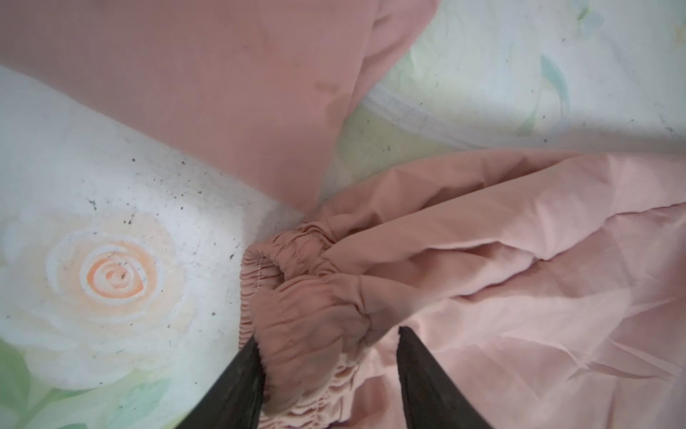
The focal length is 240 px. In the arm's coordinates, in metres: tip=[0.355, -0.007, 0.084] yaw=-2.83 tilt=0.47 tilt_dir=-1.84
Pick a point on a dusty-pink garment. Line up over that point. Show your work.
Dusty-pink garment: pixel (237, 79)
Going straight down, the gripper lands at: (303, 278)
Gap right in the picture ≈ -0.036 m
Gap up in the picture ≈ 0.104 m
Picture right, in the arm's axes = (cos(yaw), sin(yaw)) = (cos(-2.83), sin(-2.83)) = (-0.952, -0.307)
Picture up, in the arm's axes = (-sin(yaw), cos(yaw)) = (0.307, -0.952)
Move = gap right × picture right + gap up × picture up = -0.036 × (-0.952, -0.307) + 0.104 × (0.307, -0.952) = (0.066, -0.088) m
Goal = tip + move = (0.355, -0.007) + (0.066, -0.088) = (0.421, -0.095) m
Length of the move = √(0.066² + (-0.088)²) = 0.110 m
Lined up before moving (within 0.02 m)? 0.110 ≥ 0.02, so no
